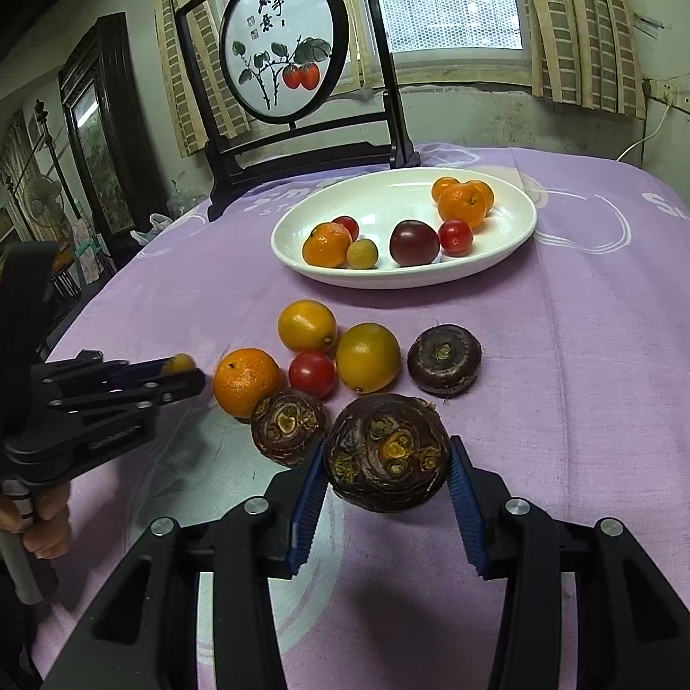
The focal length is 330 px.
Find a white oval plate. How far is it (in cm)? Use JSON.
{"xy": [381, 199], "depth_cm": 36.4}
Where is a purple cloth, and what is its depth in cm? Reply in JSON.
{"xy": [638, 389], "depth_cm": 15.3}
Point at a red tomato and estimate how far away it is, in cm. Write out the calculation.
Pixel: (311, 370)
Edge pixels: (291, 363), (335, 381)
Size in the image = √((335 − 291)² + (381 − 363)²) = 48 px
True size ≈ 2.8 cm
Depth = focal length × true size ÷ size in the image = 330 × 2.8 ÷ 48 = 19.2 cm
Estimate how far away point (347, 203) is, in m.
0.36
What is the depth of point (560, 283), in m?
0.22
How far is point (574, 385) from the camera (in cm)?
16.7
